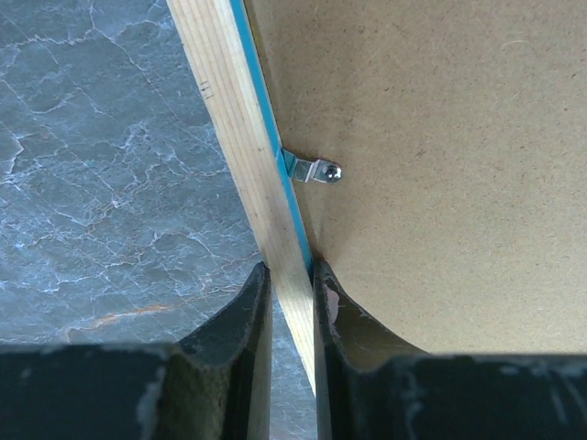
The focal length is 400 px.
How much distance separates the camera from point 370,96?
11.2 centimetres

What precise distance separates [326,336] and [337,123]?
6.5 centimetres

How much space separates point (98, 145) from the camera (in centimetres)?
14.0

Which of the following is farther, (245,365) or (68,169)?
(68,169)

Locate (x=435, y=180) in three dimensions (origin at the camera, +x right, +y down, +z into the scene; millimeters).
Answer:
(45, -13, 126)

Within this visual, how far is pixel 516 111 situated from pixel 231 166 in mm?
86

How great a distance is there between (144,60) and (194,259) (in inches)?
3.31

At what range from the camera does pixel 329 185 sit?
13.3cm

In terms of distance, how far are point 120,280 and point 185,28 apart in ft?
0.413

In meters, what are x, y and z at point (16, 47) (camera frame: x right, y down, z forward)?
(-0.084, -0.053, 0.121)

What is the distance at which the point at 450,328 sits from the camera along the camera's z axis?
173 millimetres

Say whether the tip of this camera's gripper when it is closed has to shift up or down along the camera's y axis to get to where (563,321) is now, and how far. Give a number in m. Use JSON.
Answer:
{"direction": "down", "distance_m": 0.022}

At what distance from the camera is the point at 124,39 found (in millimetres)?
115

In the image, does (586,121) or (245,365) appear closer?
(245,365)

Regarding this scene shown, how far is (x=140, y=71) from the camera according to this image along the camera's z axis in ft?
0.394

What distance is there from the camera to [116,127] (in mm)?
134

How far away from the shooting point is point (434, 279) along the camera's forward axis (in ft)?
0.507

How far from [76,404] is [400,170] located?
111 millimetres

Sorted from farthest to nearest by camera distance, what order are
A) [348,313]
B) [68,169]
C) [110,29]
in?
[68,169], [110,29], [348,313]

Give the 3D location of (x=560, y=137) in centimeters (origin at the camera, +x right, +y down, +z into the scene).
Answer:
(7.6, -2.3, 11.1)

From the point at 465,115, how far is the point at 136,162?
4.32 inches

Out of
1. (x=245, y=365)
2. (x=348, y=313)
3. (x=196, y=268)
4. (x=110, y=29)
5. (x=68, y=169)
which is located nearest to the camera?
(x=245, y=365)

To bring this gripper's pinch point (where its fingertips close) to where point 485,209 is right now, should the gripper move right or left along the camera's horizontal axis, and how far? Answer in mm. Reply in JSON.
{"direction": "right", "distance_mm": 64}

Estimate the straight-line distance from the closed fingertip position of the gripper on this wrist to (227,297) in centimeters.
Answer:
5.0

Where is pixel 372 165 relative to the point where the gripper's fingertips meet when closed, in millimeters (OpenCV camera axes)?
(25, -36, -23)

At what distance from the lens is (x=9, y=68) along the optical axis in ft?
0.411

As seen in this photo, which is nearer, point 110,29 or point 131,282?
point 110,29
